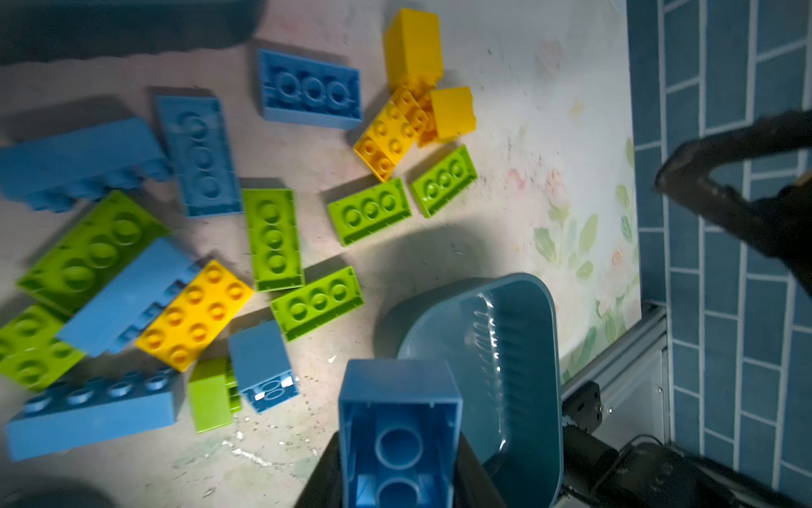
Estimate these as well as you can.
Which sits closer to the camera, the small lime green brick at (215, 403) or the blue brick at (57, 170), in this frame?
The blue brick
How far into the scene is the yellow brick at (212, 299), counting from the camera (centimeters)?
18.9 centimetres
Estimate, in the real 3D scene, the distance from the yellow brick at (212, 299) to the blue brick at (57, 170). (Unit: centimeters)
9.1 centimetres
How long would the small lime green brick at (215, 403) be if I held it up to a ruler (centimeters)?
4.1 centimetres
